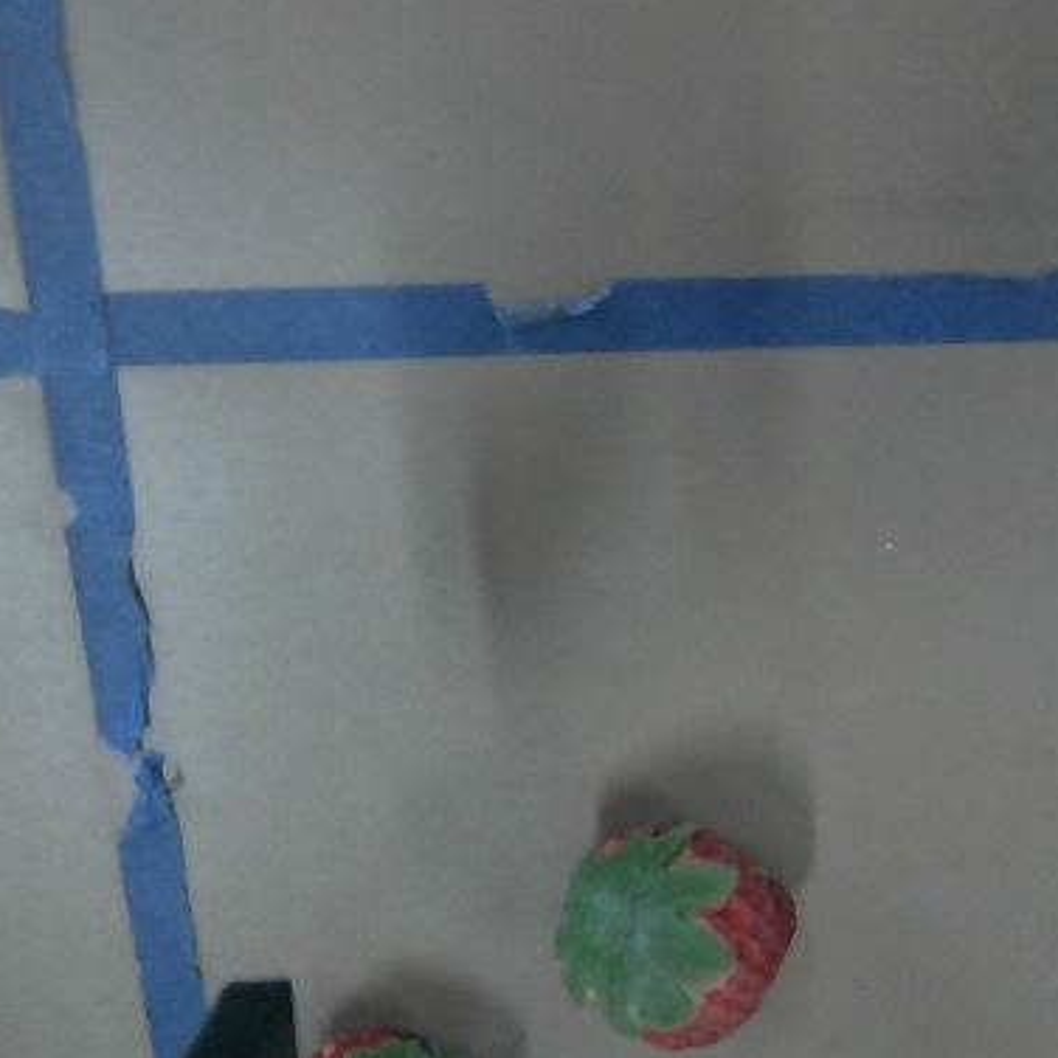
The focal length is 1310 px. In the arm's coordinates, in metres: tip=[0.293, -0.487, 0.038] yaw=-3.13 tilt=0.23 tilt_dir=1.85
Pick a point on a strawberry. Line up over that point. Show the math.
Strawberry: pixel (673, 935)
Spot straight below the gripper: (668, 911)
Error right in the picture ≈ 0.001 m
Error up in the picture ≈ -0.002 m
Picture right, in the arm's axes = (cos(yaw), sin(yaw)) = (cos(-3.13), sin(-3.13)) = (-1.000, -0.012)
Picture up, in the arm's axes = (-sin(yaw), cos(yaw)) = (0.012, -1.000)
Move = error right × picture right + error up × picture up = 0.001 × (-1.000, -0.012) + (-0.002) × (0.012, -1.000) = (-0.001, 0.002) m
Target = tip + move = (0.293, -0.487) + (-0.001, 0.002) = (0.292, -0.485) m
Length of the move = √((-0.001)² + 0.002²) = 0.002 m
Lined up before moving (within 0.02 m)? 0.002 < 0.02, so yes
